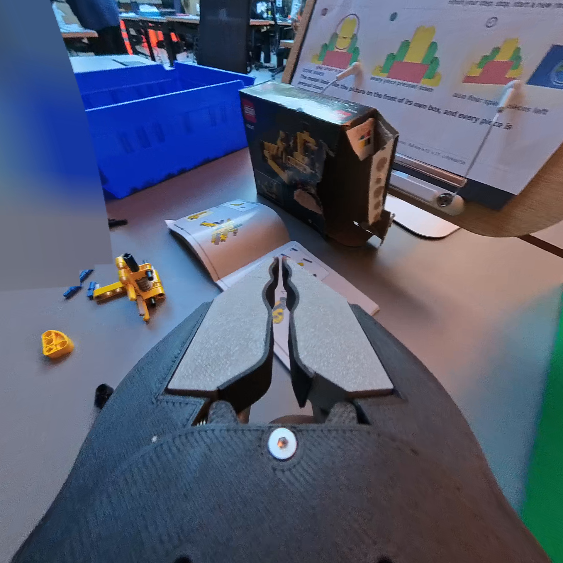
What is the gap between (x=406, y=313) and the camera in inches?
8.39

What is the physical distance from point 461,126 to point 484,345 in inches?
7.44

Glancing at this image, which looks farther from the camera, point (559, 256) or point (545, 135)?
point (559, 256)

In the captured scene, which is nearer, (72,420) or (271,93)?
(72,420)

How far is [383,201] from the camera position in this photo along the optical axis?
0.218 metres

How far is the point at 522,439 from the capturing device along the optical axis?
0.498ft

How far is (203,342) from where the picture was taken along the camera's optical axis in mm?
78

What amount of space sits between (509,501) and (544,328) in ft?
0.492

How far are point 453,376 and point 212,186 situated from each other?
362 mm

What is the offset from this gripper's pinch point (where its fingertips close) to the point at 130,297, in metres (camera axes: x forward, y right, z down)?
(0.028, -0.116, 0.026)

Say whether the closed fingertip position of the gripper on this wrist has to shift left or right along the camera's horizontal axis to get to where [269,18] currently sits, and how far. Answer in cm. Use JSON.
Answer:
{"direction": "left", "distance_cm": 20.7}

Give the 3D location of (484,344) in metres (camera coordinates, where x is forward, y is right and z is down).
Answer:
(0.196, 0.168, 0.052)

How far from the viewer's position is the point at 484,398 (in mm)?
168

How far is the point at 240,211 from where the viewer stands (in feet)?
0.897

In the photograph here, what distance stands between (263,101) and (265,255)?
5.82 inches

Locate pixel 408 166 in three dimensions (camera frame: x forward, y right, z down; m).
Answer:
(0.233, 0.125, -0.113)

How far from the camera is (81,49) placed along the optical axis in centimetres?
213.5

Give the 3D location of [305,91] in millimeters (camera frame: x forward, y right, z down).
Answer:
(228, 23, -184)

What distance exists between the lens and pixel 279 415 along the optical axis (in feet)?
0.517

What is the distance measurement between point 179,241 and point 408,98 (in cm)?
27.7

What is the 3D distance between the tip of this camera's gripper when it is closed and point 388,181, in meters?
0.128

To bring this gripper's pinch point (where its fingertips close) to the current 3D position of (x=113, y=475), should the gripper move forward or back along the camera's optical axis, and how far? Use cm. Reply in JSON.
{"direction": "back", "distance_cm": 10.4}

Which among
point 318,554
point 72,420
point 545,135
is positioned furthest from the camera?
point 545,135

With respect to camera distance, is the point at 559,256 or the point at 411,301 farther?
the point at 559,256

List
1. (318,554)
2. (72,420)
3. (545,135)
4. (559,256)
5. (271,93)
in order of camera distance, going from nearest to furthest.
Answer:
(318,554)
(72,420)
(545,135)
(271,93)
(559,256)

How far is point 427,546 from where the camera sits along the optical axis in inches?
1.49

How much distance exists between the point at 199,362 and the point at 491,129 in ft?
0.913
